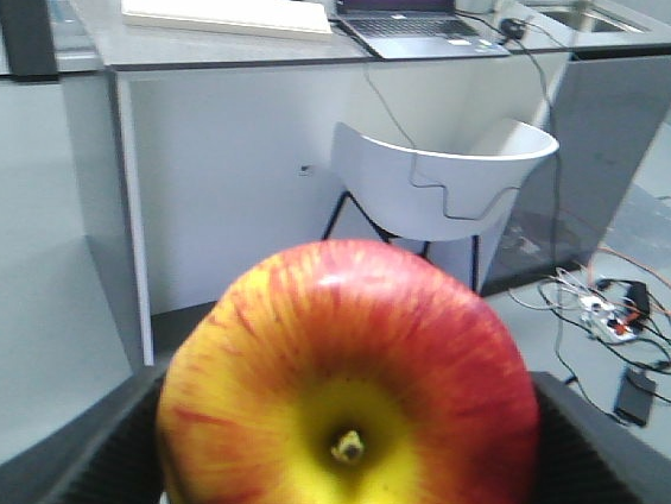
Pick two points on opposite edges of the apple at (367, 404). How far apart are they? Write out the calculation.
Real size ≈ 6.7 cm
Endpoints: (159, 404), (537, 404)
Size in the image = 537 - 159 = 378 px
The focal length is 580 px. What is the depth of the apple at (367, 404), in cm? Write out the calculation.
Distance from the camera = focal length × real size / size in the image = 580 × 6.7 / 378 = 10.3 cm
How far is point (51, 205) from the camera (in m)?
2.184
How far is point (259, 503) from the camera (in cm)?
9.5
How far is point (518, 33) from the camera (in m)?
1.490
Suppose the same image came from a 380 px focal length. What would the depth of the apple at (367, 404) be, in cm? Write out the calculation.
Distance from the camera = focal length × real size / size in the image = 380 × 6.7 / 378 = 6.7 cm
